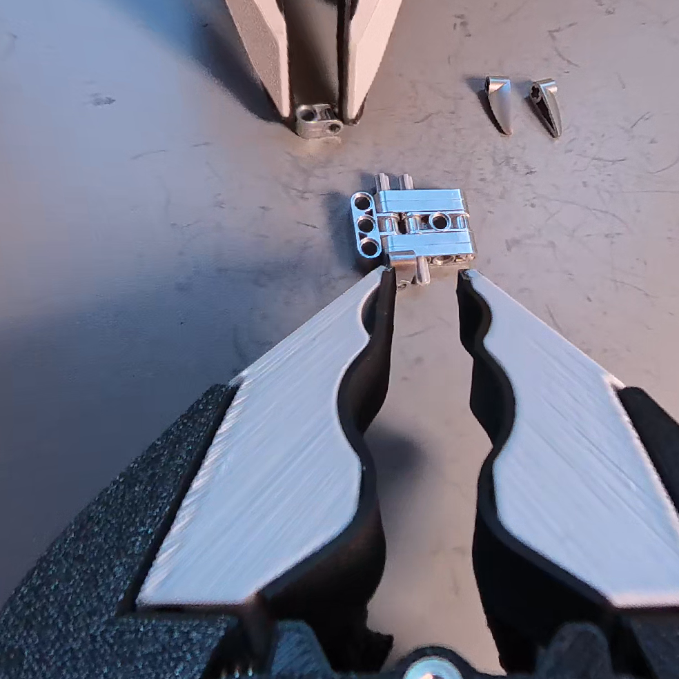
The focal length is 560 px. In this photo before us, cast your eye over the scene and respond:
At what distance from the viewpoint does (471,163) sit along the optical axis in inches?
7.59

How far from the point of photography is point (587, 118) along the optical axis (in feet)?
0.67

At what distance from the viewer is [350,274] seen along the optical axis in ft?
0.58

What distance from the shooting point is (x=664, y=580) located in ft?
0.20

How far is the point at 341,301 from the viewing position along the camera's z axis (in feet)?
0.40

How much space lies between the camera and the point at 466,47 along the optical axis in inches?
8.28

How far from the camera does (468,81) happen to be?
20.5 centimetres

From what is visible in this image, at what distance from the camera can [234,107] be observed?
0.635 feet

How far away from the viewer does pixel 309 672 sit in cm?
5.8
